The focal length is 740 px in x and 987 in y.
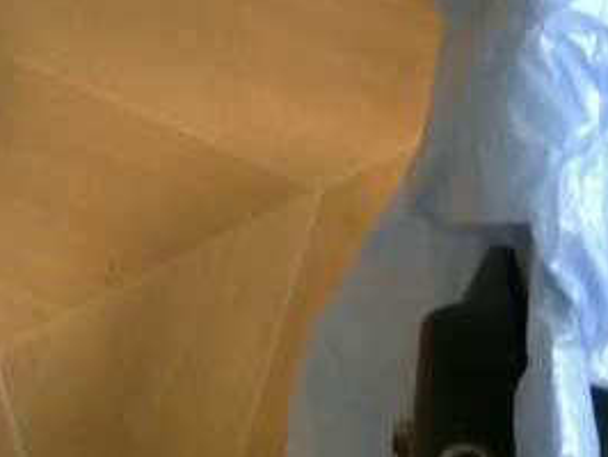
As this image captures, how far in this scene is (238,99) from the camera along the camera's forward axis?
514 mm

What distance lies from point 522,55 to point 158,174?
406 millimetres

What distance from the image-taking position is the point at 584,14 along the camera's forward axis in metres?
0.103

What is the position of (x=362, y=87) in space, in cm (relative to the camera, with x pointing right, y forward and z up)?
(4.2, 52.1, 7.3)

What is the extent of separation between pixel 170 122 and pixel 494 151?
42.0cm

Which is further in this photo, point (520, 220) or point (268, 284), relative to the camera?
point (268, 284)

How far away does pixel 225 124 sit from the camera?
1.659 ft

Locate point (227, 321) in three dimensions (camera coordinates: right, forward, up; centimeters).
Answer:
(-4.3, 45.4, -4.1)

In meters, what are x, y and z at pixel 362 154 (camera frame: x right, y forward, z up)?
(0.040, 0.502, 0.037)

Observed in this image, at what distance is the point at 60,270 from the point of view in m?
0.464

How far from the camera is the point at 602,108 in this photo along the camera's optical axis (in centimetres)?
10.1

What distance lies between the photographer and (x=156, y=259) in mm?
469

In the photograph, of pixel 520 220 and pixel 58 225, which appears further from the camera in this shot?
pixel 58 225

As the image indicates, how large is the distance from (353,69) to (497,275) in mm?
422

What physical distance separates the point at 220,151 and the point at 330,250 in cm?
8.6

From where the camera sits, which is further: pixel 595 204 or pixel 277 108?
pixel 277 108

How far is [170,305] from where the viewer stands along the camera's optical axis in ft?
1.503

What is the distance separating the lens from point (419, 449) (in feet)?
0.323

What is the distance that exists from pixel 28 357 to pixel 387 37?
278 mm

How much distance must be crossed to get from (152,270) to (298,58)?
5.92 inches

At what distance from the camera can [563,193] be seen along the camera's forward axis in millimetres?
97
